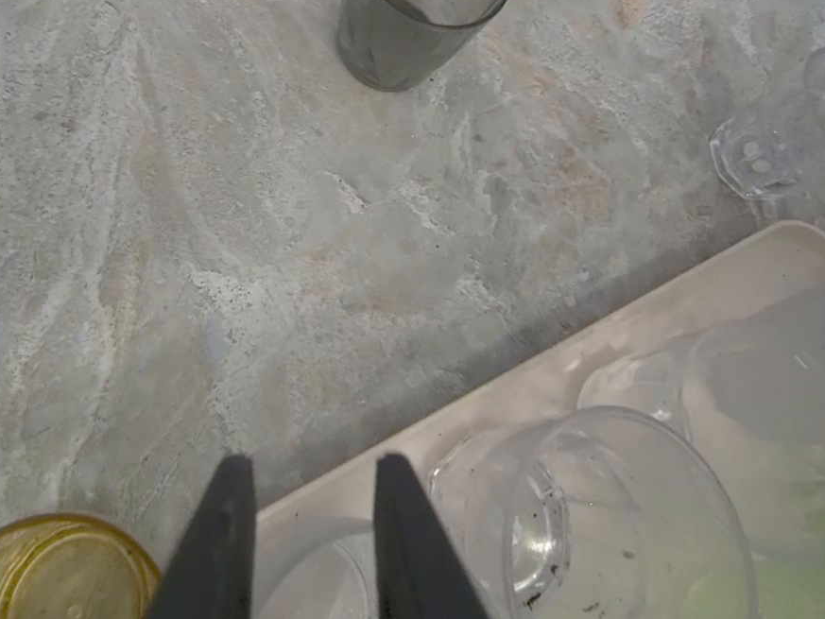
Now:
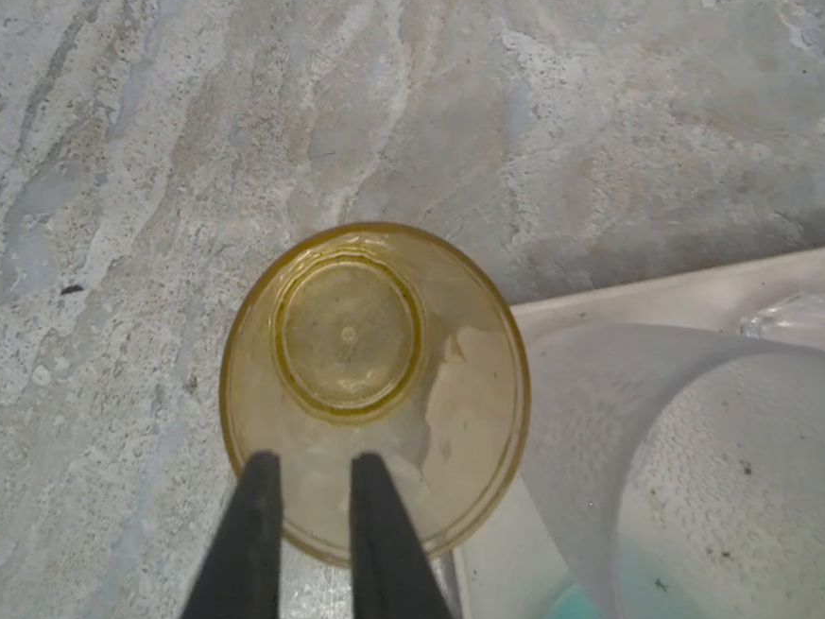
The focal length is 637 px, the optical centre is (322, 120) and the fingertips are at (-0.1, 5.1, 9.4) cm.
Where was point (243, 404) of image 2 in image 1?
out of view
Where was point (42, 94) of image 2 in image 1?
out of view
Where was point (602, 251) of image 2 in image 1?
[307, 447]
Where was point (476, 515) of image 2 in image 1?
out of view
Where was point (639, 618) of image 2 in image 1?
out of view
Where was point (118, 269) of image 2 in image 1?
out of view
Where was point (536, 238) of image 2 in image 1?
[247, 453]
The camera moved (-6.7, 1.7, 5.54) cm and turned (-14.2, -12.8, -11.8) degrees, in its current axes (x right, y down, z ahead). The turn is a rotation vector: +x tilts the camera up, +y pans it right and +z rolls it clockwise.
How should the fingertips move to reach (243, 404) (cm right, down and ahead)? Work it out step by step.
In image 1: out of view, so can't triangulate
Depth by eye ≈ 17.5 cm
Right of the camera ≈ -2.1 cm
Down from the camera ≈ 7.3 cm
Offset = (right, down, depth) − fingertips = (-2.1, 7.3, 17.5) − (-0.1, 5.1, 9.4) = (-2.0, 2.2, 8.1) cm
Between the fingers? no
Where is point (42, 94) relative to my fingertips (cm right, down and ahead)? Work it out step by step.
In image 1: out of view, so can't triangulate
Depth by eye ≈ 23.5 cm
Right of the camera = (x − centre x) × depth ÷ focal length = (42 − 322) × 23.5 ÷ 637 = -10.3 cm
Down from the camera = (y − centre y) × depth ÷ focal length = (94 − 120) × 23.5 ÷ 637 = -1.0 cm
Offset = (right, down, depth) − fingertips = (-10.3, -1.0, 23.5) − (-0.1, 5.1, 9.4) = (-10.2, -6.1, 14.1) cm
Between the fingers? no
